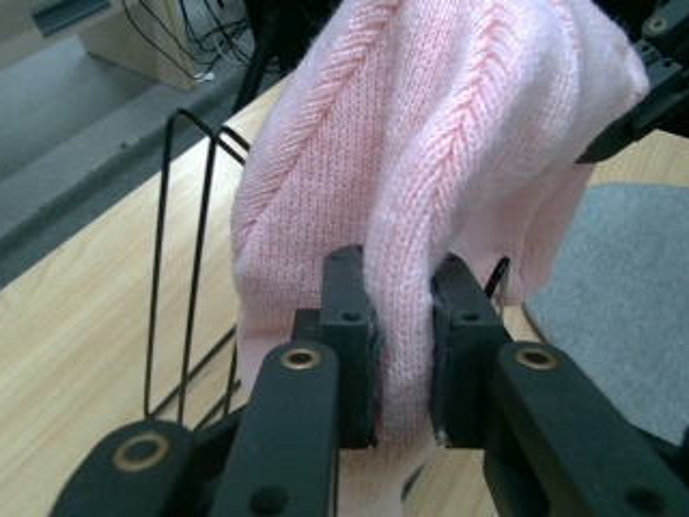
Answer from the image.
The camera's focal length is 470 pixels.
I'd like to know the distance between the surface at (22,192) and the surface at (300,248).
1486 millimeters

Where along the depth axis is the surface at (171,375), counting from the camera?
316 millimeters

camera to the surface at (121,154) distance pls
1389 millimeters

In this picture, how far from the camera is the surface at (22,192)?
1290 millimeters

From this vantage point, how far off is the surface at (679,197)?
393 millimeters

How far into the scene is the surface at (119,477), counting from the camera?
53 millimeters

